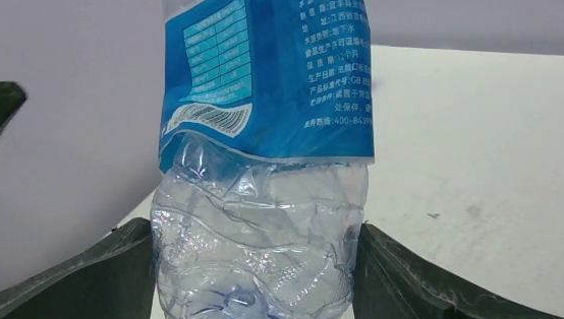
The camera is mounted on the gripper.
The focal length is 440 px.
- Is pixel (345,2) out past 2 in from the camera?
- Yes
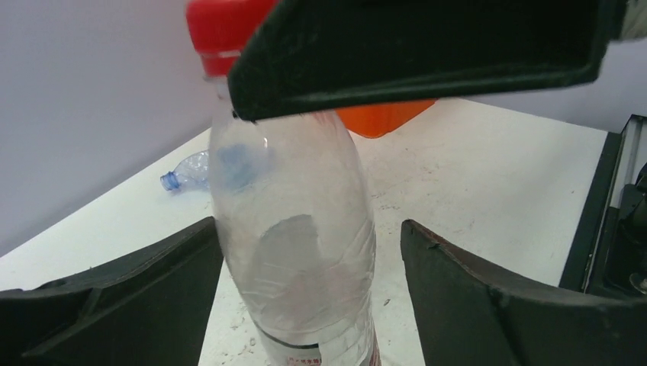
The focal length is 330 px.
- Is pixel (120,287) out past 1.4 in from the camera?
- Yes
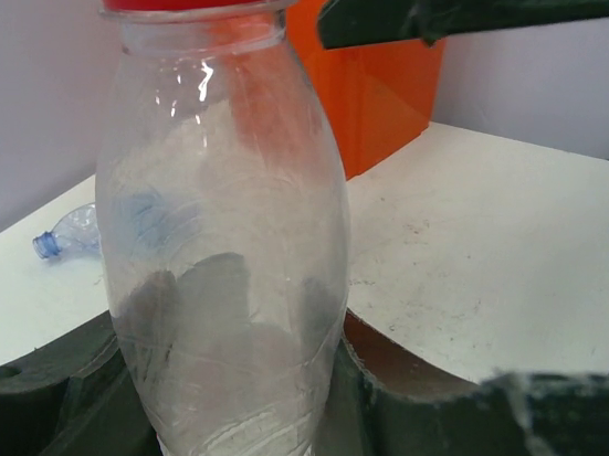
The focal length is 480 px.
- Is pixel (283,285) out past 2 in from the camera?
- Yes
